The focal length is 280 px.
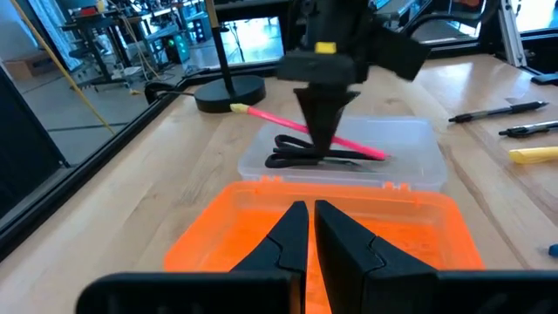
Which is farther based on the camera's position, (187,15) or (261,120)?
(187,15)

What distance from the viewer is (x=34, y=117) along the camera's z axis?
7.083 ft

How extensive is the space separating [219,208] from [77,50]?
15.768ft

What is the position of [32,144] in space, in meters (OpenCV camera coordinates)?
(-1.899, -0.117, 2.132)

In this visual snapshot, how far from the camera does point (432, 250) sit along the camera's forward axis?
23.3 cm

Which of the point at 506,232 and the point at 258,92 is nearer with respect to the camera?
the point at 506,232

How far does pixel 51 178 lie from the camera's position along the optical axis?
225.2 centimetres

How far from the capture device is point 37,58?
408.8 cm

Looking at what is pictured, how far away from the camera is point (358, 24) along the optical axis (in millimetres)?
243

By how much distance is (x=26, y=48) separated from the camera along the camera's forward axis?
393.6cm

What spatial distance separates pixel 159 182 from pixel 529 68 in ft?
2.213

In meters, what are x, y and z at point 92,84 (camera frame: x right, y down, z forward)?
(-2.589, -1.037, 3.840)

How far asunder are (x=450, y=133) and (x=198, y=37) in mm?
5243

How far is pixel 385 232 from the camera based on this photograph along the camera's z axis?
10.04 inches

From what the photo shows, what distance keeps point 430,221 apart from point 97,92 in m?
4.682

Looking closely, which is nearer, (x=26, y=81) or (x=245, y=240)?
(x=245, y=240)

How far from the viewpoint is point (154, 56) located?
3848 millimetres
